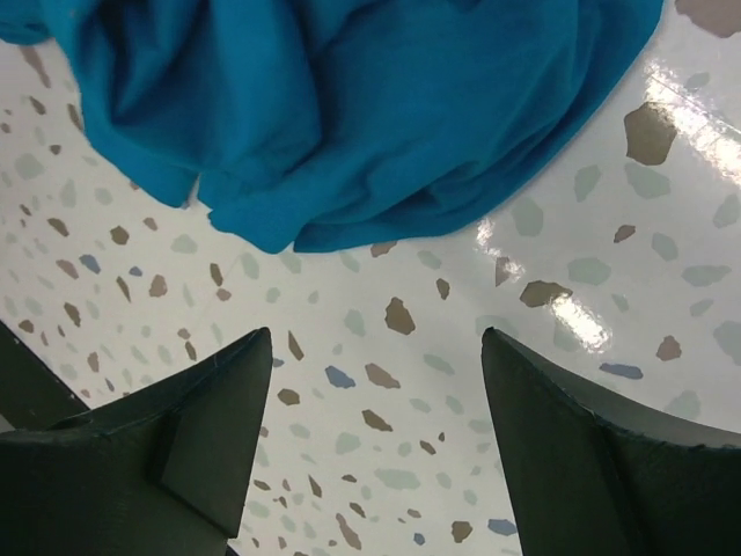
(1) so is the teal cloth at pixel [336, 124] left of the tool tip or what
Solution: Yes.
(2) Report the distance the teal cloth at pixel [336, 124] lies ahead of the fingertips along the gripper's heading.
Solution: 9.3 centimeters.
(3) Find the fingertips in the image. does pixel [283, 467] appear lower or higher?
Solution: Lower.
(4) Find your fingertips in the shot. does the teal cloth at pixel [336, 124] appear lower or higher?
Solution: Higher.
